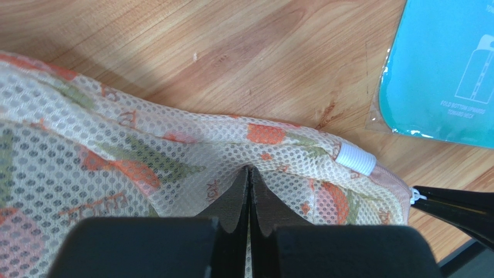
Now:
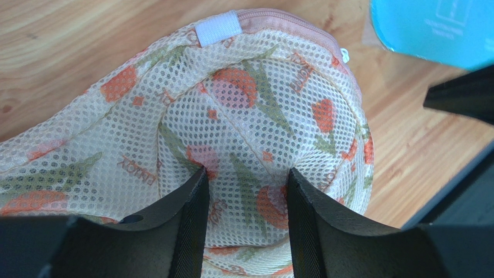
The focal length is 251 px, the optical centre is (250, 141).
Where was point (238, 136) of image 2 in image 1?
hidden
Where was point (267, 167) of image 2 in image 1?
out of view
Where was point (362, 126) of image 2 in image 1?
hidden
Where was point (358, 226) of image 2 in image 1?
on the gripper
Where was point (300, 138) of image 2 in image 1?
hidden
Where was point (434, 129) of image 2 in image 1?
hidden
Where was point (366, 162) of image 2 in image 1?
hidden
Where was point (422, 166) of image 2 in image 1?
hidden
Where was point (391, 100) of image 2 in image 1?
hidden
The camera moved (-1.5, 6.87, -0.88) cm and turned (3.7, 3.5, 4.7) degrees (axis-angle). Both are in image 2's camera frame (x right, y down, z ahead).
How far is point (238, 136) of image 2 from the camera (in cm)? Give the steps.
In image 1: hidden, so can't triangulate
Depth ≈ 13.0 cm
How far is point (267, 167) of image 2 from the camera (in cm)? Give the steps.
In image 1: out of view, so can't triangulate
Depth ≈ 13.1 cm
